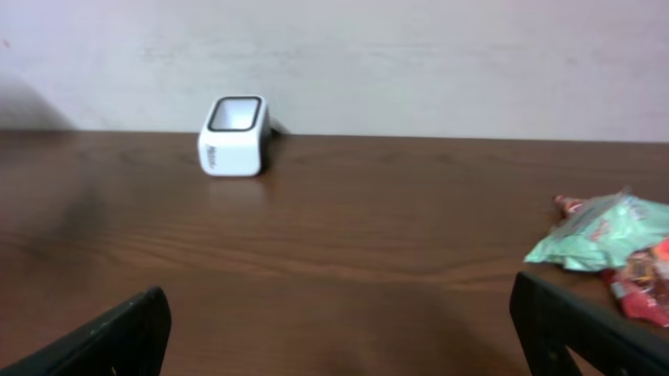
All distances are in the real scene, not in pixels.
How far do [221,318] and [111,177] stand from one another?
1.140 ft

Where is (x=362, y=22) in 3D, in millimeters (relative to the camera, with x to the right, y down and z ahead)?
(46, -248, 511)

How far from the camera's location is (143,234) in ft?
1.280

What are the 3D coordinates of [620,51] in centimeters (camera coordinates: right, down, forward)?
(41.4, -19.3, 48.2)

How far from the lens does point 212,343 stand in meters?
0.269

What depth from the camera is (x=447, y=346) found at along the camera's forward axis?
10.21 inches

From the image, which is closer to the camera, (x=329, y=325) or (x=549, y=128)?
(x=329, y=325)

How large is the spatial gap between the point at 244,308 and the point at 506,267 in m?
0.249

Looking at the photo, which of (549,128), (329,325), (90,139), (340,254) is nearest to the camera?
(329,325)

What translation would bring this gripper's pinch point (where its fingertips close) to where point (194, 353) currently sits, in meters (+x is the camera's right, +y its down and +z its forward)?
(-0.106, 0.095, 0.167)

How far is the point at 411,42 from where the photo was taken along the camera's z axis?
51.4cm

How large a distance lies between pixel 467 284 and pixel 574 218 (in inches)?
5.25

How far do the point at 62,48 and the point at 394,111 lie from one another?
0.603 m

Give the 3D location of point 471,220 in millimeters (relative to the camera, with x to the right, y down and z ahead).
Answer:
(162, 40, 389)

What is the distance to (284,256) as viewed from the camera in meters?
0.351

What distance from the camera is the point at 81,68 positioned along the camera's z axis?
616 millimetres

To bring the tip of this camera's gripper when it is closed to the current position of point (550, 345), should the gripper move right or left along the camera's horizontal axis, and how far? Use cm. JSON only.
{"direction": "right", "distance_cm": 5.3}

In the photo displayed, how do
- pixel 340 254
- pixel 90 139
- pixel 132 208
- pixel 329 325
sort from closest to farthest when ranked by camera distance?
pixel 329 325
pixel 340 254
pixel 132 208
pixel 90 139

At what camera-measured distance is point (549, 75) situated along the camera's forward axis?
51.0 cm

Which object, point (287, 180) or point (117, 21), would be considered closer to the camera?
point (287, 180)

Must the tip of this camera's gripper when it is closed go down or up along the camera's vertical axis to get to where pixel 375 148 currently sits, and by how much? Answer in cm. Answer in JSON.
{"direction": "up", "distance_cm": 9.6}

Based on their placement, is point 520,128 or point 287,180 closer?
point 287,180

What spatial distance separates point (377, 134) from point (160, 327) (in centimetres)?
54.0

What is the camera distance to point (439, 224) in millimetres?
386

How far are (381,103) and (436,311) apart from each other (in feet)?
1.225

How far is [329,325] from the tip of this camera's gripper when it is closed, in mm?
202

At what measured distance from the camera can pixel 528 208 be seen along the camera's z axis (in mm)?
405
